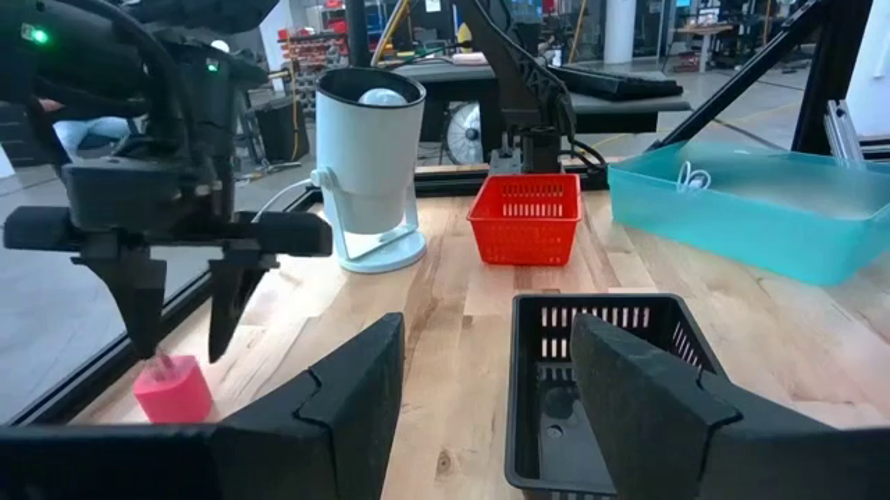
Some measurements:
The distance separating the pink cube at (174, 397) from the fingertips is 27.9 cm.
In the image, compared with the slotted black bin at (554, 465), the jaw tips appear higher.
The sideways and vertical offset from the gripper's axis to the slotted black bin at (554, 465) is 4.9 cm to the right and 14.6 cm down.
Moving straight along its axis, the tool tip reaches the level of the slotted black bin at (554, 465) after 10.2 cm.
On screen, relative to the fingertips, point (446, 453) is lower.
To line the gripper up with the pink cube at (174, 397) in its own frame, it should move 19.2 cm to the left and 13.7 cm down.
